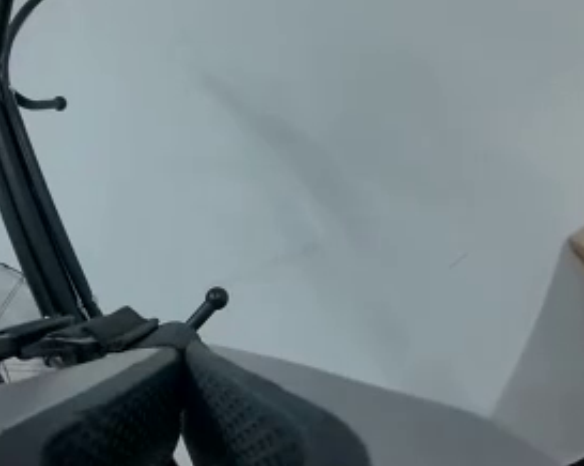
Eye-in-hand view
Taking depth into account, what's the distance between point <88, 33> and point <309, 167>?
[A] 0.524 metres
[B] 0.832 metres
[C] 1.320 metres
B

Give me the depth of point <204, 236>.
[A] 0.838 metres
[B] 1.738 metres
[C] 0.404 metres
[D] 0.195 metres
A

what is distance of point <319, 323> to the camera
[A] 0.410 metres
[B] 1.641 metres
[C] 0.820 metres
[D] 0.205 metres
C

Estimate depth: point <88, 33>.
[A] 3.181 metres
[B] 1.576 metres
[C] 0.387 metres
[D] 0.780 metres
D

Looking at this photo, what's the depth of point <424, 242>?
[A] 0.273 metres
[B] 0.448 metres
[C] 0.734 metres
C

